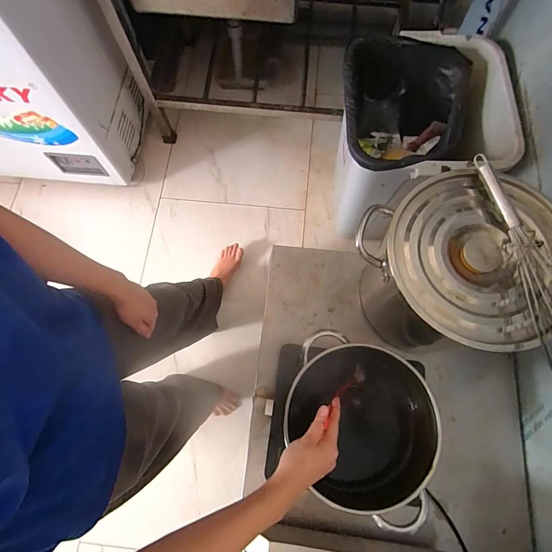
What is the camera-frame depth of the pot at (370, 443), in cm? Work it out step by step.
Edge pixels: (381, 347), (382, 530)
Physical span across the view ≈ 34.6 cm
Span in pixels = √((382 − 381)² + (530 − 347)²) = 183 px
Focal length ≈ 340 px
Distance from the camera = focal length × physical span / span in pixels = 340 × 34.6 / 183 = 64.3 cm
